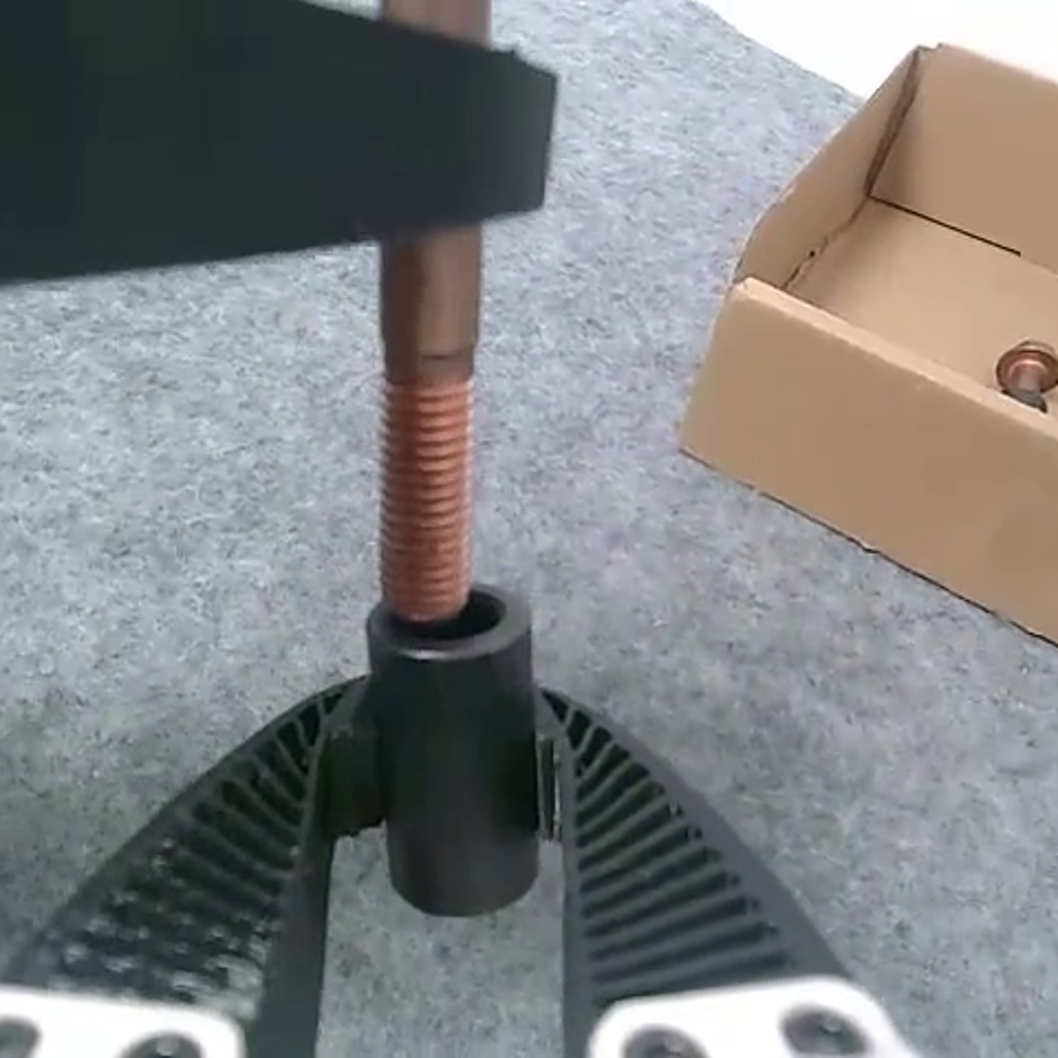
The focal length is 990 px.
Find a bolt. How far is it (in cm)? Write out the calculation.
Position in the image: (1028, 369)
Edge pixels: (1002, 357), (1057, 385)
Size in the image = sqrt((1057 - 1002)^2 + (385 - 357)^2) = 62 px
Real size: about 2.1 cm
Depth = focal length * real size / size in the image = 990 * 2.1 / 62 = 33.5 cm
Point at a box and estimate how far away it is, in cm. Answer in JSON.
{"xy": [992, 208], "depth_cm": 40.0}
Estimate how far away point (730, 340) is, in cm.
28.4
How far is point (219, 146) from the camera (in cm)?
7.3
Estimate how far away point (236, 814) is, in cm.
10.0
